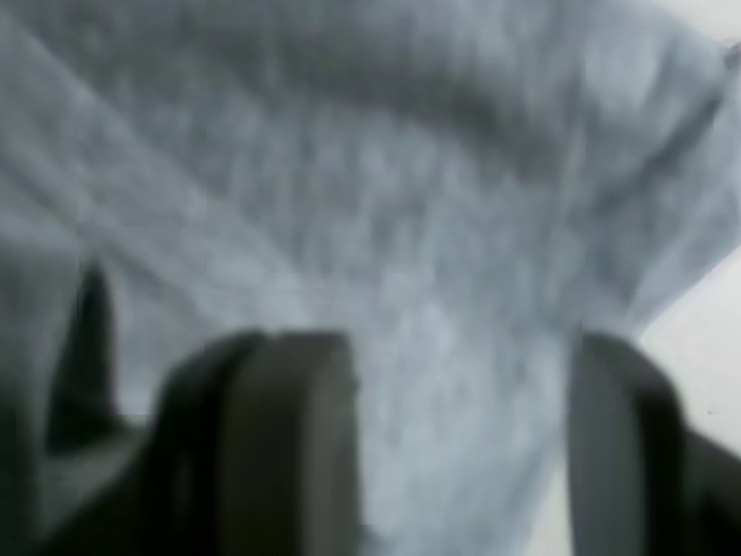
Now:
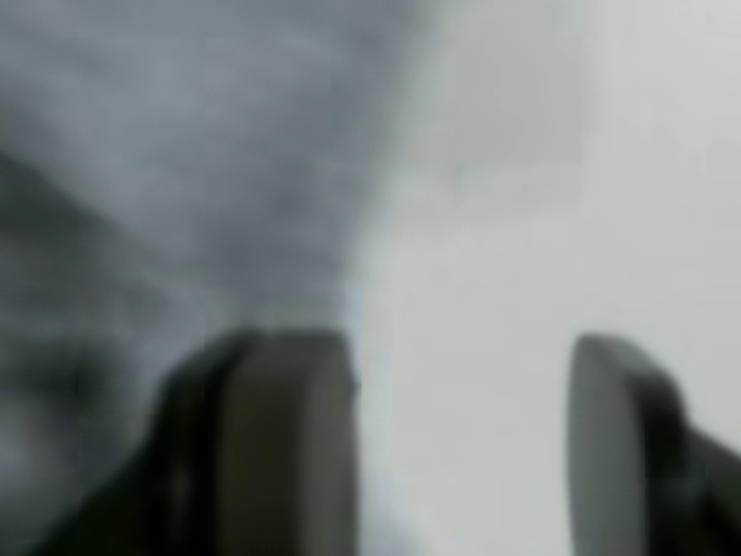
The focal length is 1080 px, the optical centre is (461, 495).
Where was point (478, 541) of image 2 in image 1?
out of view
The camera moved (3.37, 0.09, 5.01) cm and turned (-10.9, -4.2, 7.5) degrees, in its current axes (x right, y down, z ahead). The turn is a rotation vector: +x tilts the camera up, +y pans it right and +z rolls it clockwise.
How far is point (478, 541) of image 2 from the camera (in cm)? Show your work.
Same point in image 1: out of view, so can't triangulate
Depth by eye ≈ 17.4 cm
